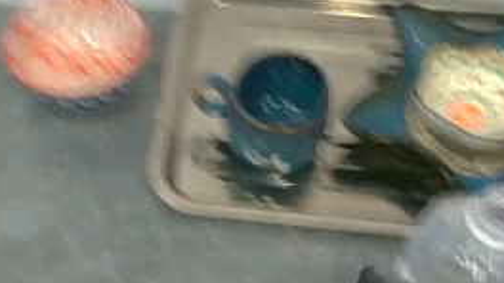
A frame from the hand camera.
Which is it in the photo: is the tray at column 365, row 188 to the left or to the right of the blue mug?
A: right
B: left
A
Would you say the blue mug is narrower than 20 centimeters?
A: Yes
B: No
A
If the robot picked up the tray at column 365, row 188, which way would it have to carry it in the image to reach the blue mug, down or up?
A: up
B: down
A
